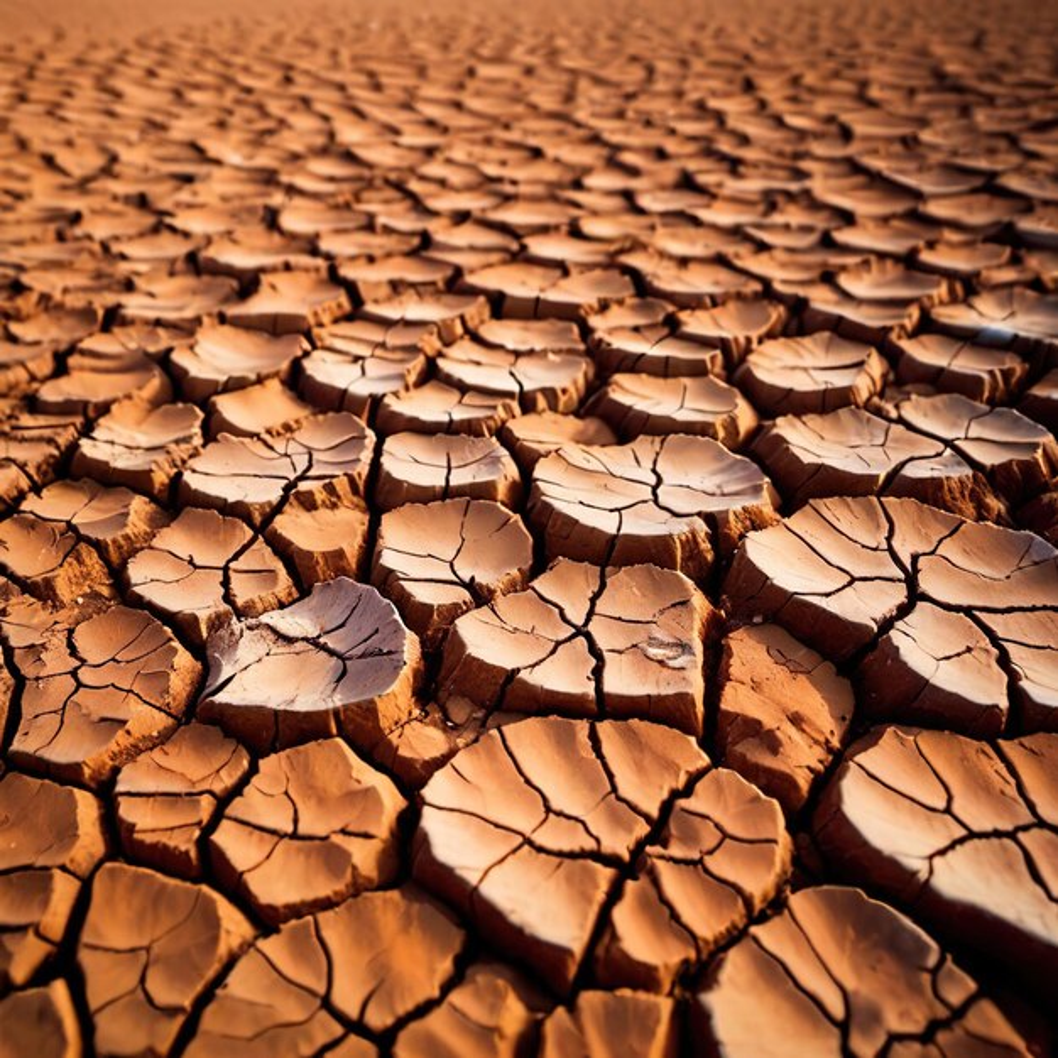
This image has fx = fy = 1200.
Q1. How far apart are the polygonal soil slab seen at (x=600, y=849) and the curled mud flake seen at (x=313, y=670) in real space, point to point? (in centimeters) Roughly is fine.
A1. 17 centimeters

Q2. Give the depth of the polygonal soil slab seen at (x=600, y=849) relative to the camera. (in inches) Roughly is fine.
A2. 21 inches

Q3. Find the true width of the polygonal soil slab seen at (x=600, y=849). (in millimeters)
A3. 160 millimeters

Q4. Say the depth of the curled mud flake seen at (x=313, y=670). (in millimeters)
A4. 597 millimeters

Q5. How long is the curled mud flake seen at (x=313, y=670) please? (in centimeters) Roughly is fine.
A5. 11 centimeters

